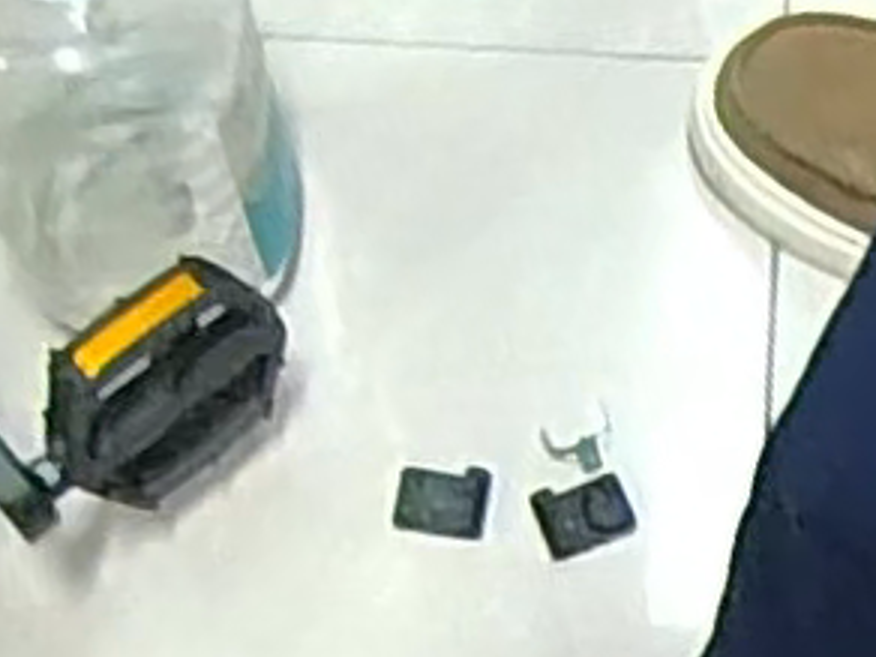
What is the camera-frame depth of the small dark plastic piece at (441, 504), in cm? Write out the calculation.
Edges: (393, 502), (489, 502)
Actual span parallel to the image plane: about 3.8 cm
Span in the image = 489 - 393 = 96 px
Focal length: about 1870 px
Depth = focal length * actual span / span in the image = 1870 * 3.8 / 96 = 74.0 cm
